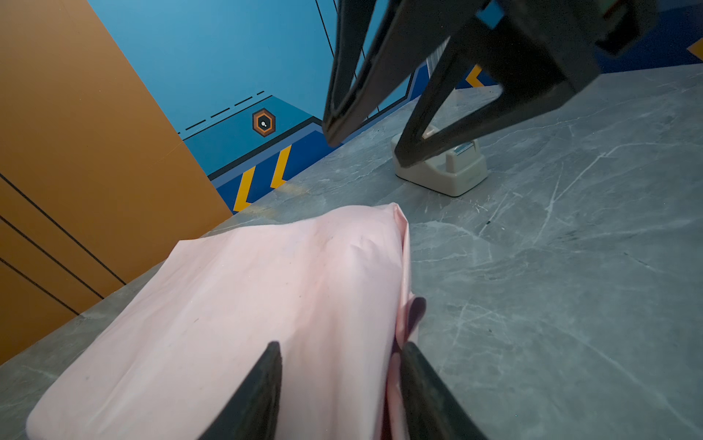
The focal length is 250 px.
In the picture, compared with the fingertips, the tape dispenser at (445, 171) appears higher.
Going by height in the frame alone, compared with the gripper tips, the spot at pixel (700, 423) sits lower.
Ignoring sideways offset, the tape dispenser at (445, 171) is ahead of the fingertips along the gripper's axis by 20.0 cm.
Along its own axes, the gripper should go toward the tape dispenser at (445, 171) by 11.6 cm to the right and 0.8 cm up.
